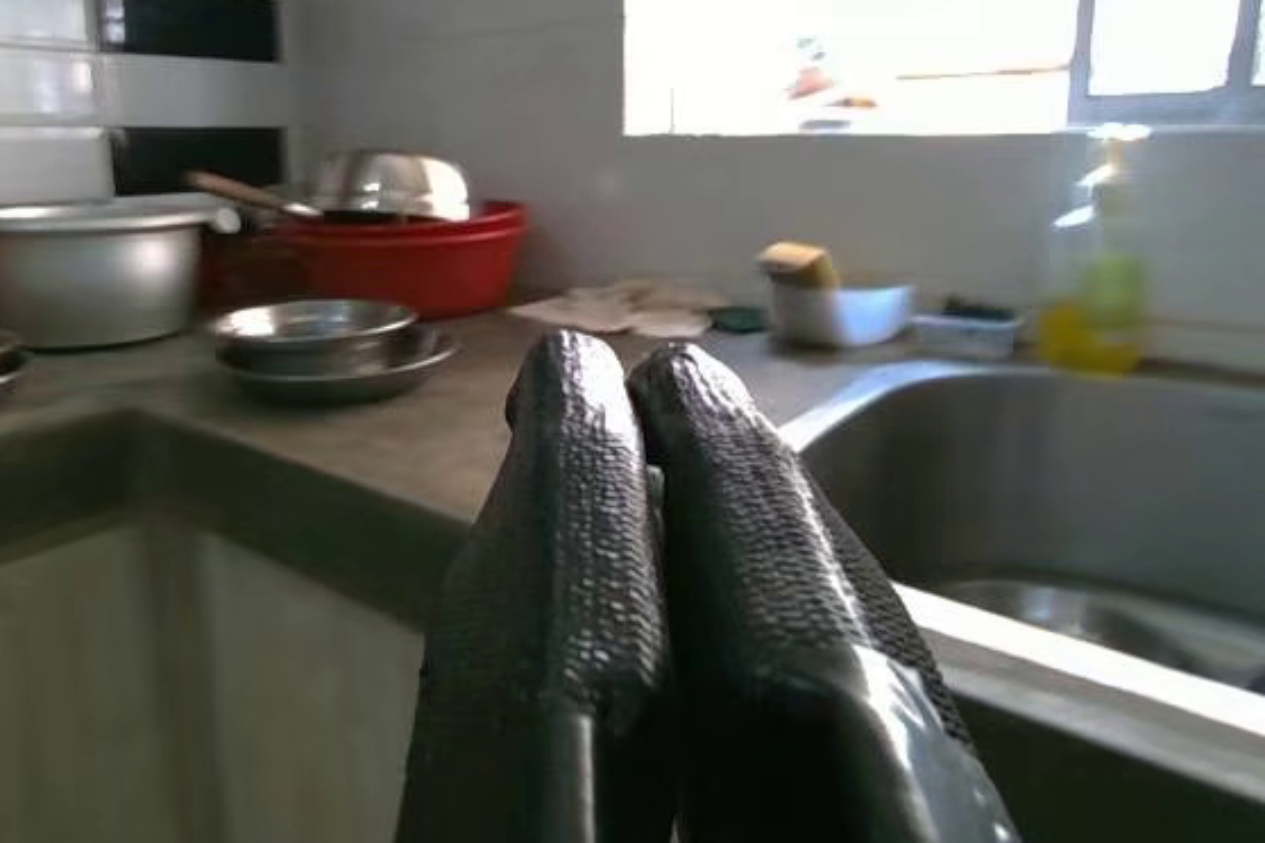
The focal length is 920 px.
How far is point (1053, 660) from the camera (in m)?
0.334
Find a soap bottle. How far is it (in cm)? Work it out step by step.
Location: (1093, 316)
Endpoints: (1089, 369), (1102, 130)
Apparent span = sqrt((1102 - 1089)^2 + (369 - 130)^2) = 239 px
Actual span: about 18.9 cm
Distance = focal length * actual span / apparent span = 920 * 18.9 / 239 = 72.8 cm
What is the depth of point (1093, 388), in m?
0.719
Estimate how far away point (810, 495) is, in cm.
7.1
